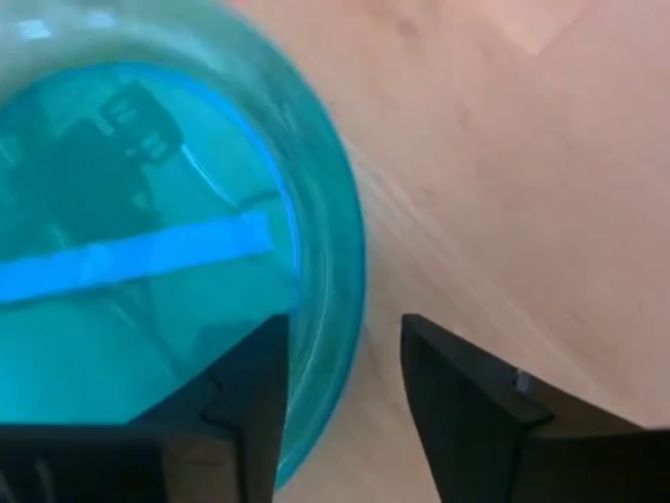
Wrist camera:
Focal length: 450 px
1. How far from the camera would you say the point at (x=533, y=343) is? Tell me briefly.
The point at (x=533, y=343) appears at a camera distance of 0.113 m.
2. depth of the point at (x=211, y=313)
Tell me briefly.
The point at (x=211, y=313) appears at a camera distance of 0.121 m.
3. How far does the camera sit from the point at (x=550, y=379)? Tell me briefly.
The depth of the point at (x=550, y=379) is 0.112 m.
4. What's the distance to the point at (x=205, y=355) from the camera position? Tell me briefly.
The camera sees the point at (x=205, y=355) at a depth of 0.120 m.
